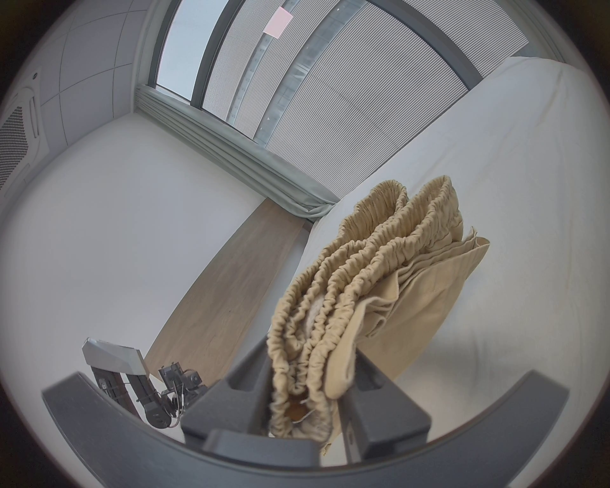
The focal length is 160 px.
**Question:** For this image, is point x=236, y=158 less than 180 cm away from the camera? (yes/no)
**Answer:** Yes.

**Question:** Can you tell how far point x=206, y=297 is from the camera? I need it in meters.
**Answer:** 0.798 m.

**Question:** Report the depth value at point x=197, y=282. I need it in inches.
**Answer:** 32.2 in.

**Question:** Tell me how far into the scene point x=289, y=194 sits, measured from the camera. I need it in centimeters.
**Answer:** 126.6 cm.

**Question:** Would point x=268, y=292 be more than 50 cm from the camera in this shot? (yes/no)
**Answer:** Yes.

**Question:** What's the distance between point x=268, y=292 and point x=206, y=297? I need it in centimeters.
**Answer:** 36.8 cm.

